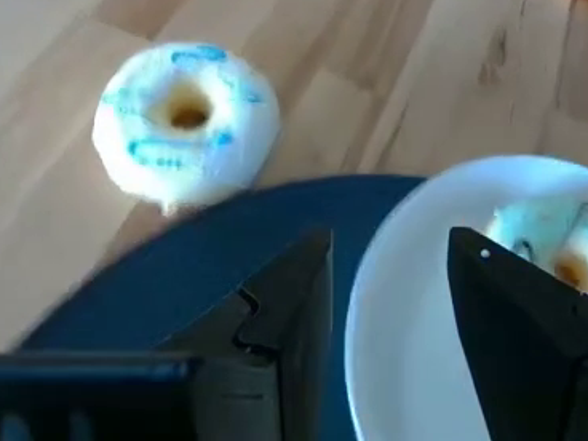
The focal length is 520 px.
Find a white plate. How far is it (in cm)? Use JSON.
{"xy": [408, 376], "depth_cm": 22.4}
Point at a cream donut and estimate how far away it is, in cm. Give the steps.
Position in the image: (184, 133)
Edge pixels: (108, 86), (261, 166)
Apparent size = √((261 − 108)² + (166 − 86)²) = 173 px
True size ≈ 8.0 cm
Depth = focal length × true size ÷ apparent size = 520 × 8.0 ÷ 173 = 24.0 cm
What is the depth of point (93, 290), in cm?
22.2
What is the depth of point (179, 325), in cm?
22.2
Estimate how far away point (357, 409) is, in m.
0.21
